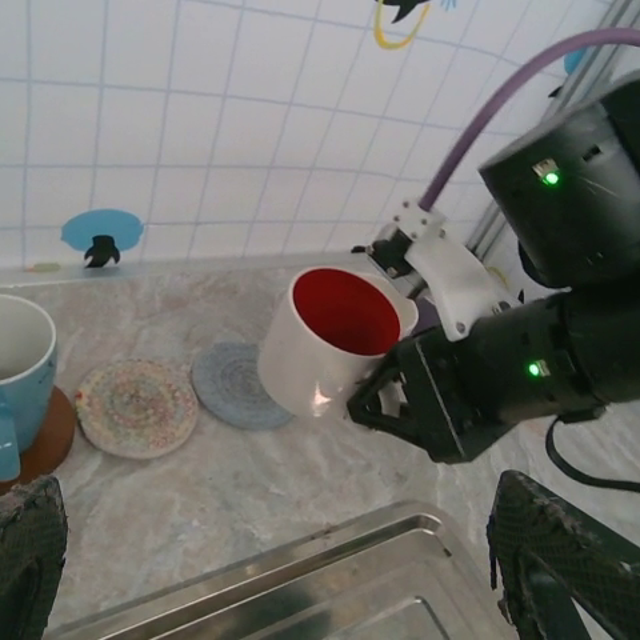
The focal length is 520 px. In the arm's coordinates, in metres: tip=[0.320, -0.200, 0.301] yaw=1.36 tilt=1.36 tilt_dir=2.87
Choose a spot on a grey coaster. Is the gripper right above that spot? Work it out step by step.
Grey coaster: pixel (239, 384)
Spot straight below the gripper: below the image
Offset right in the image ≈ 0.045 m
Offset up in the image ≈ 0.296 m
Image right, in the arm's axes = (cos(yaw), sin(yaw)) = (cos(1.36), sin(1.36)) = (0.209, 0.978)
Image up, in the arm's axes = (-sin(yaw), cos(yaw)) = (-0.978, 0.209)
Move = offset right × image right + offset up × image up = 0.045 × (0.209, 0.978) + 0.296 × (-0.978, 0.209) = (-0.280, 0.106) m
New position = tip + move = (0.320, -0.200) + (-0.280, 0.106) = (0.040, -0.094) m
Length of the move = √((-0.280)² + 0.106²) = 0.299 m
Lined up (within 0.02 m)? 0.299 ≥ 0.02, so no
